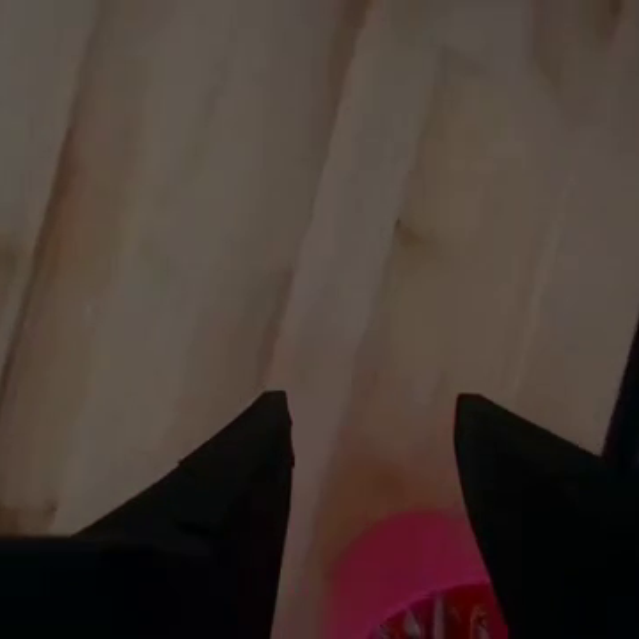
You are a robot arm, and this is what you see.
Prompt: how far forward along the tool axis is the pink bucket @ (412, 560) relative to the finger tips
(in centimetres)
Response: 9.9cm.

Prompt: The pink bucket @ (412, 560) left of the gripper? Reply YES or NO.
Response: NO.

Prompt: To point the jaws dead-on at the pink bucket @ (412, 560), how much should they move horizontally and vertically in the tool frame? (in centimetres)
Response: Right: 2.6cm, down: 12.2cm.

